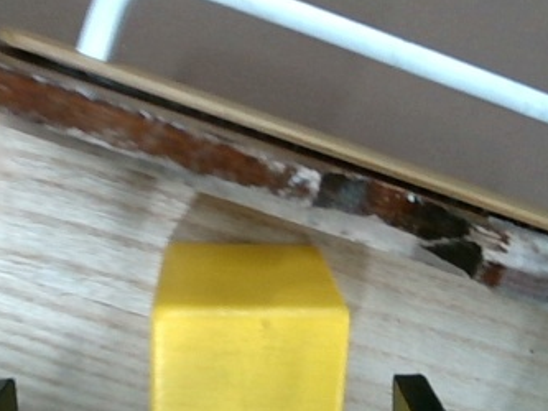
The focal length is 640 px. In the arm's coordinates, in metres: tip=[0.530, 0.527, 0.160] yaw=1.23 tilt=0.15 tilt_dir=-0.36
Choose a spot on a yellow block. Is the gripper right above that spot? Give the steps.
Yellow block: at (249, 318)
Spot straight below the gripper: (205, 388)
Gap right in the picture ≈ 0.011 m
Gap up in the picture ≈ 0.023 m
Picture right, in the arm's axes = (cos(yaw), sin(yaw)) = (cos(1.23), sin(1.23)) = (0.334, 0.942)
Picture up, in the arm's axes = (-sin(yaw), cos(yaw)) = (-0.942, 0.334)
Move = gap right · picture right + gap up · picture up = 0.011 · (0.334, 0.942) + 0.023 · (-0.942, 0.334) = (-0.018, 0.018) m
Goal = tip + move = (0.530, 0.527) + (-0.018, 0.018) = (0.512, 0.545) m
Distance to move = √((-0.018)² + 0.018²) = 0.025 m
Lined up (within 0.02 m)? 0.025 ≥ 0.02, so no
